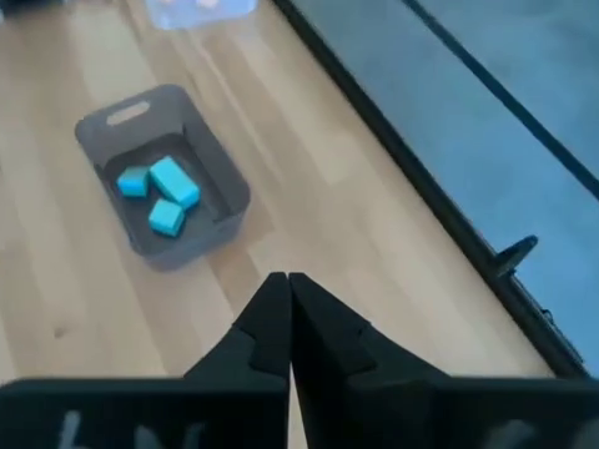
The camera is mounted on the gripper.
> width of the small teal block at [172, 180]?
3.7 centimetres
> The small teal block at [172, 180] — how long is it?
7.1 centimetres
